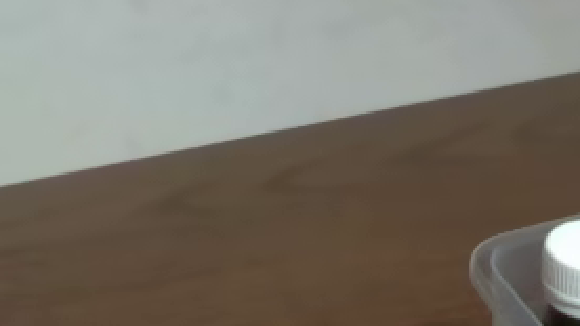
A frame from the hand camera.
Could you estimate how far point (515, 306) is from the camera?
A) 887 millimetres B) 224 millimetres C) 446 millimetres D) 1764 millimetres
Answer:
B
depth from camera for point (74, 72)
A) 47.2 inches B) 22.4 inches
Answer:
B
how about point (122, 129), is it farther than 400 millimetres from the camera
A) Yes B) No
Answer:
A
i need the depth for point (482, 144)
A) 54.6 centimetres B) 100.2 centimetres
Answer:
A
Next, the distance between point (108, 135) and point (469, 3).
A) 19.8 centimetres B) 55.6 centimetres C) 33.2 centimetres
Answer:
C
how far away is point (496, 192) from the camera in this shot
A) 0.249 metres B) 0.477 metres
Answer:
B
